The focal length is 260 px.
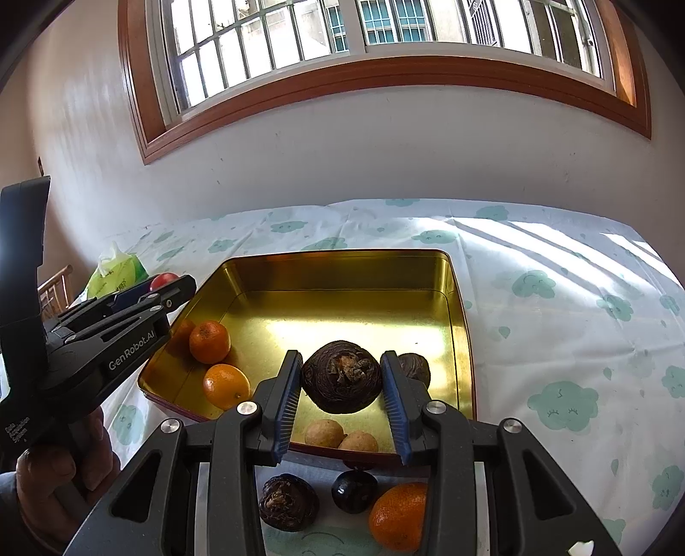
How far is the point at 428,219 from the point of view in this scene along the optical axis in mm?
375

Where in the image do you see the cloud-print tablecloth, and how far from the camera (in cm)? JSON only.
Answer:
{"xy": [557, 308], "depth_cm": 20.0}

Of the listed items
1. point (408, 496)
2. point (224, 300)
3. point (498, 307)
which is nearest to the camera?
point (408, 496)

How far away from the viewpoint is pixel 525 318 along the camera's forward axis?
202 mm

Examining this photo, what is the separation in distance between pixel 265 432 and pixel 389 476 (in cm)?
10.7

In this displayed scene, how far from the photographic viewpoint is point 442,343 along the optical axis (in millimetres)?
204

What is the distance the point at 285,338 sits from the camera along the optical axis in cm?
23.7

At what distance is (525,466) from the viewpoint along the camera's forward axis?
0.049 m

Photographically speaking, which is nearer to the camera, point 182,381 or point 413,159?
point 182,381

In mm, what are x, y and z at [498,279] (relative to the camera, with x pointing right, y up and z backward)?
(170, 13, -250)

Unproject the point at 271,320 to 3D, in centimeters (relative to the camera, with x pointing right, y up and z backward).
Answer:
(-7.1, -2.9, -26.0)

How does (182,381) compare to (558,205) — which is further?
(558,205)

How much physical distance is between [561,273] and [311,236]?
35.1 cm

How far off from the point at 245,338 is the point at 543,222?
45.8cm

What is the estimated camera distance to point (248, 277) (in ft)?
0.946

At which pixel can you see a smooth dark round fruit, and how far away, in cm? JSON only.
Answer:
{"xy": [354, 490], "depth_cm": 11.3}

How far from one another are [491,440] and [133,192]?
122.0 cm

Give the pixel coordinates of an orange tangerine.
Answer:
(398,516)

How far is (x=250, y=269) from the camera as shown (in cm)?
28.0

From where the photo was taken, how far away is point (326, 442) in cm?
13.7
